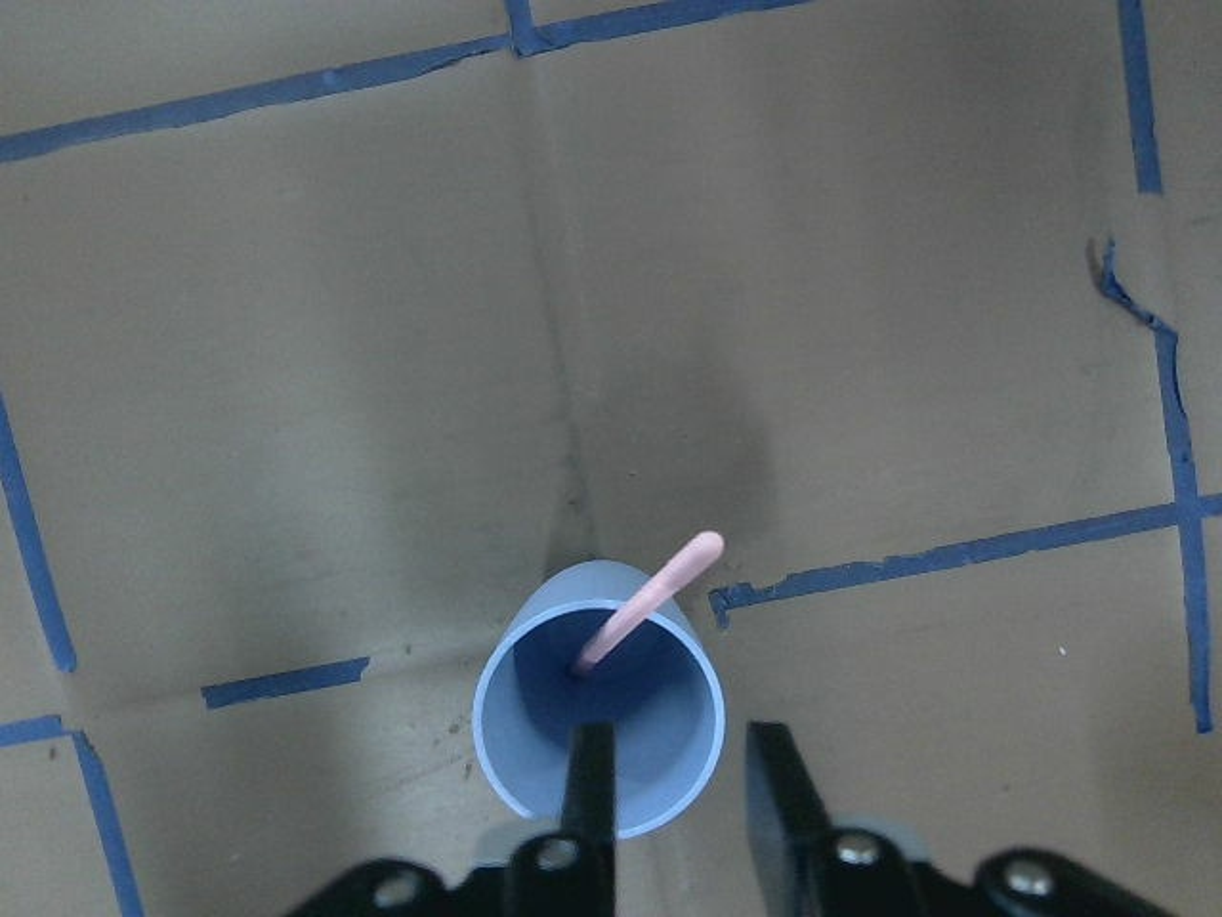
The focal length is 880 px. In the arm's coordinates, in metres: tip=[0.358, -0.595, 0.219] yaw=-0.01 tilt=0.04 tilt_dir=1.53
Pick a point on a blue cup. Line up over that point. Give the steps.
Blue cup: pixel (655, 686)
Going straight down, the gripper lands at: (655, 624)
Gap right in the image: about 0.003 m
Gap up in the image: about -0.047 m
Image right, in the arm's axes = (cos(yaw), sin(yaw)) = (cos(-0.01), sin(-0.01)) = (1.000, -0.010)
Image up, in the arm's axes = (-sin(yaw), cos(yaw)) = (0.010, 1.000)
Move = gap right * image right + gap up * image up = 0.003 * (1.000, -0.010) + (-0.047) * (0.010, 1.000) = (0.003, -0.047) m
Goal = tip + move = (0.358, -0.595) + (0.003, -0.047) = (0.361, -0.642) m
Distance to move = sqrt(0.003^2 + (-0.047)^2) = 0.047 m
Lined up already (within 0.02 m)? 0.047 >= 0.02, so no
